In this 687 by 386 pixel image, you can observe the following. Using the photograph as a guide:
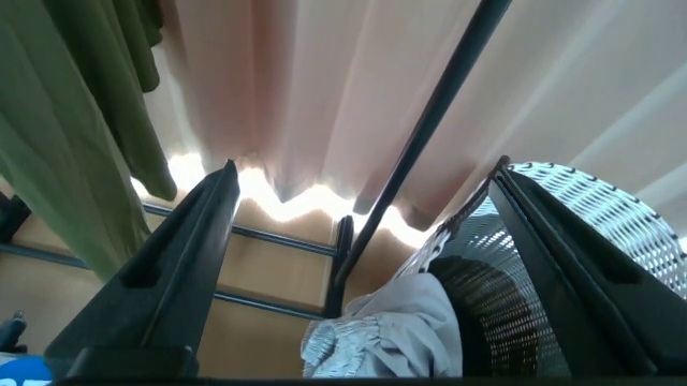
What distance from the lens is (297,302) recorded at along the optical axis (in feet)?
2.487

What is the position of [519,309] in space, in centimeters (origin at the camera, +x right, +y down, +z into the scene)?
(37.5, 24.3, 73.3)

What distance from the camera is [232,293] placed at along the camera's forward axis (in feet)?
2.403

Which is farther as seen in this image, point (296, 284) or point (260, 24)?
point (296, 284)

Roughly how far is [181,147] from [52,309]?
39.8 cm

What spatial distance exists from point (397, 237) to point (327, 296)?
24.4 centimetres

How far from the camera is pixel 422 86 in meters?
0.626

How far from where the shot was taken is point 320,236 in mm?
850

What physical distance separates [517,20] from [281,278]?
2.137ft

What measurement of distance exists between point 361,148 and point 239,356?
49.6cm

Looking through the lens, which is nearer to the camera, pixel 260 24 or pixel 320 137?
pixel 260 24

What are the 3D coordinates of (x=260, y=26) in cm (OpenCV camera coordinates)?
(-12.6, -26.2, 54.1)

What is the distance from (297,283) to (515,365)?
484mm

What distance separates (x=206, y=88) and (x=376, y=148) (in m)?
0.367

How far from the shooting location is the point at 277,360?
692 millimetres

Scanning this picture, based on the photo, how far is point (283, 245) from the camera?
2.672ft

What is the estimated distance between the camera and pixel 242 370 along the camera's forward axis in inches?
26.46

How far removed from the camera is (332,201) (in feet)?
2.937

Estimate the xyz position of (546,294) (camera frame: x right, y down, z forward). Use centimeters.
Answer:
(6.9, 3.4, 11.7)

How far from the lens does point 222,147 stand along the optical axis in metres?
0.784

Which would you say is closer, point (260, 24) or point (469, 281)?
point (260, 24)
